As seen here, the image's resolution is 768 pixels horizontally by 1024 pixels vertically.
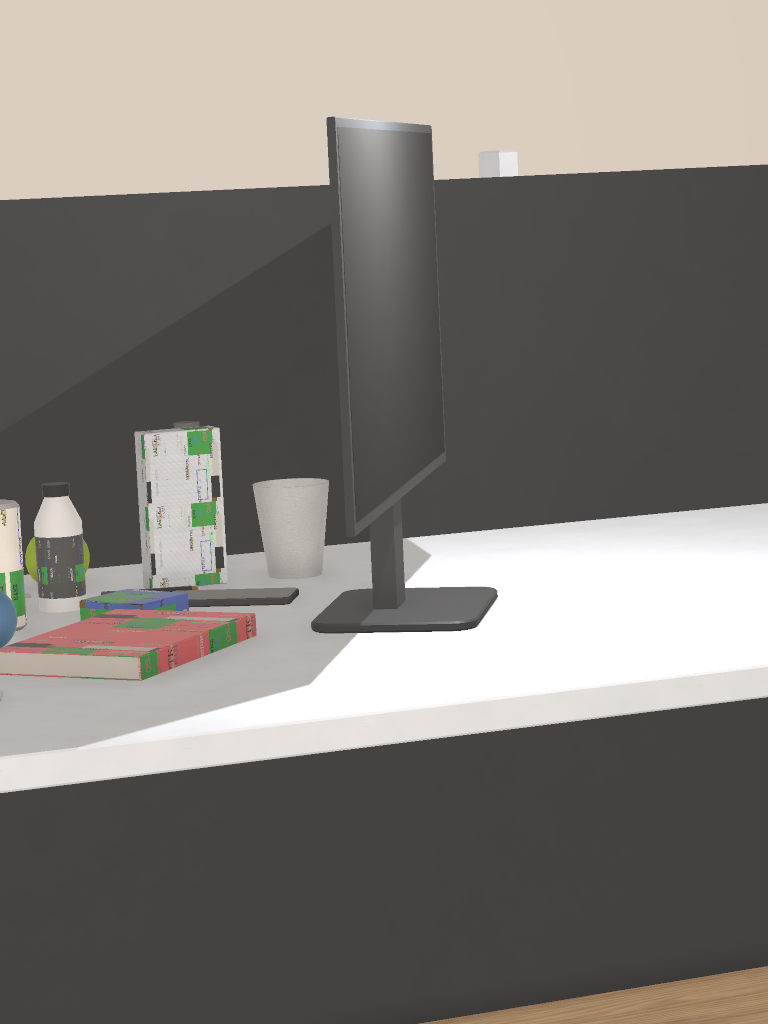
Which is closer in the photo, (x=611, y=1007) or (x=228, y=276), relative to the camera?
(x=228, y=276)

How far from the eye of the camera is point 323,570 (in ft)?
9.925

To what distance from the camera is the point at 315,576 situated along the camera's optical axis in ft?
9.780

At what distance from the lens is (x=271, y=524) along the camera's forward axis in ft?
9.718

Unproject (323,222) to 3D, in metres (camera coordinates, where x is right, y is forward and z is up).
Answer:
(-0.078, 3.343, 0.372)

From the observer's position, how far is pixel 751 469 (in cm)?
359.7

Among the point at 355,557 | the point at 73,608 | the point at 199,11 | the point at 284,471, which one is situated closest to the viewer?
the point at 73,608

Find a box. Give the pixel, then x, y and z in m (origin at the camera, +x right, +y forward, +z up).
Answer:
[181, 507], at (-0.228, 2.930, 0.005)

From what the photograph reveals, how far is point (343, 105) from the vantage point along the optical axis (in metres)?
5.529

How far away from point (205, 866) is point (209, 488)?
656 mm

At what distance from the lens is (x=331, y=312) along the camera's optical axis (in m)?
3.359

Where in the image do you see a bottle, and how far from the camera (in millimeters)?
(59,551), 2802 millimeters

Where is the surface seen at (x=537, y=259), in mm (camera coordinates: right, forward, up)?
(204, 3452, 336)

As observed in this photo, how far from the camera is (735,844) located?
11.973ft

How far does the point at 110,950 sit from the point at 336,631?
920 mm

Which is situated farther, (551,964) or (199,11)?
(199,11)

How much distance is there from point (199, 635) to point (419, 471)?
0.387 metres

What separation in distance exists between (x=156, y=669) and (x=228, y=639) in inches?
5.72

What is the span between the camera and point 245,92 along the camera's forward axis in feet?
18.083
